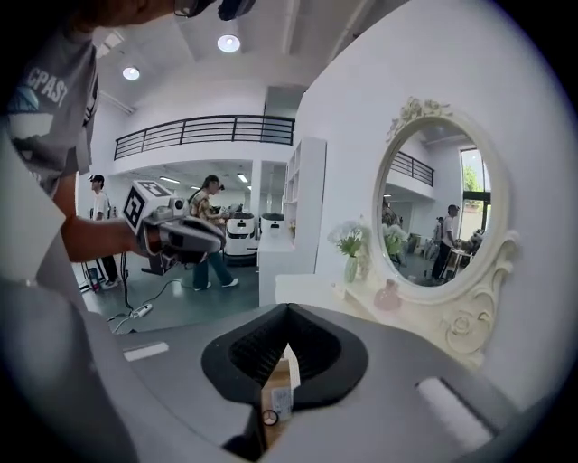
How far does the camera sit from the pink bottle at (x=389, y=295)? From the lens, the pink bottle at (x=389, y=295) is about 0.40 m away.
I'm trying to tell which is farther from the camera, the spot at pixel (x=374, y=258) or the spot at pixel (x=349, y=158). Looking at the spot at pixel (x=374, y=258) and the spot at pixel (x=349, y=158), the one further back is the spot at pixel (x=349, y=158).
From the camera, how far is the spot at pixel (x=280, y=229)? The estimated depth of the spot at pixel (x=280, y=229) from the camera is 2.66 m.
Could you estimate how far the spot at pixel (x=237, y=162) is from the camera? The range from the camera to the spot at pixel (x=237, y=162) is 3.24 m.
